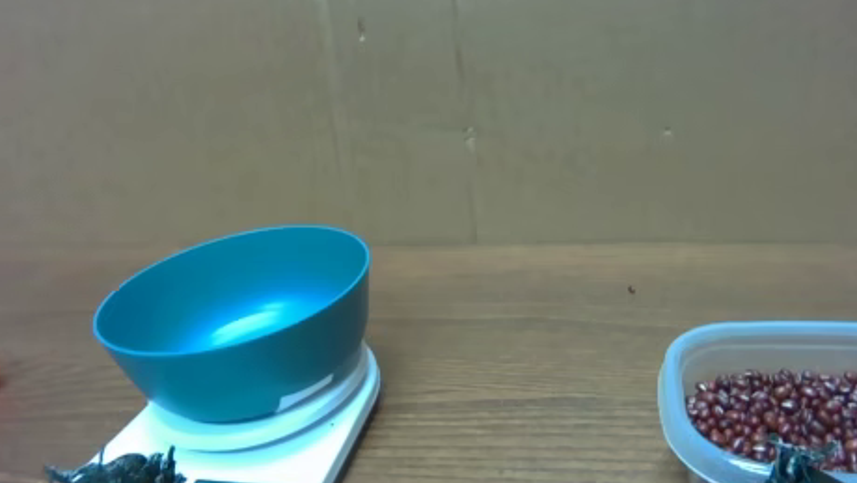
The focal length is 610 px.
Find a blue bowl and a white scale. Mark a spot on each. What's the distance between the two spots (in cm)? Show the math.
Blue bowl: pixel (230, 325), depth ≈ 44.1 cm
White scale: pixel (263, 465), depth ≈ 34.1 cm
Offset across the image ≈ 9.1 cm
Depth offset = 44.1 − 34.1 = 10.0 cm
Distance = √(offset across the image² + depth offset²) = √(9.1² + 10.0²) = 13.5 cm
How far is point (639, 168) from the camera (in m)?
0.583
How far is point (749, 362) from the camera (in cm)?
32.6
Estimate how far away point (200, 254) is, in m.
0.435
